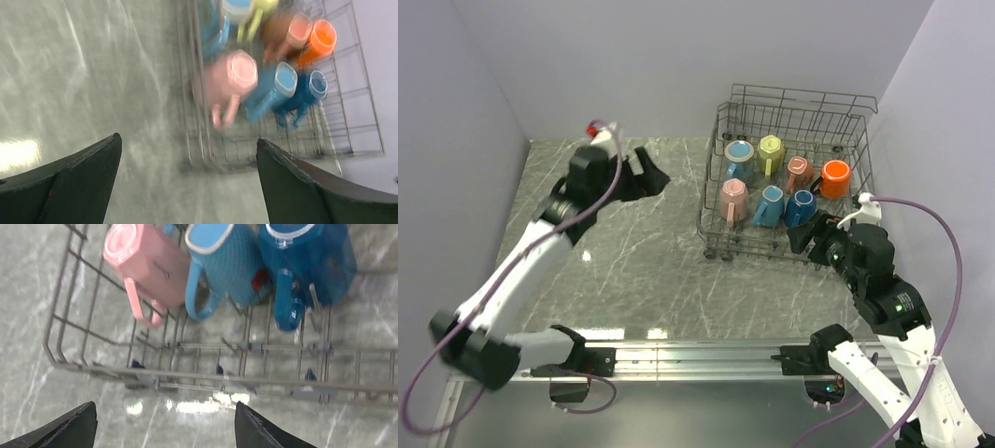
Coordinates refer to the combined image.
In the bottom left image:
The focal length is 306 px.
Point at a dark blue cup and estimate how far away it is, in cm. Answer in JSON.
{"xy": [305, 242], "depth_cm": 25.1}
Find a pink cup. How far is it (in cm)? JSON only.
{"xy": [145, 261], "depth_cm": 34.4}
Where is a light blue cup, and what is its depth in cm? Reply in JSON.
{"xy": [220, 253], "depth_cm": 30.2}
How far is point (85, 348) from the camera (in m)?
0.546
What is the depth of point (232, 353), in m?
0.420
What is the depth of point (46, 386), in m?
0.573
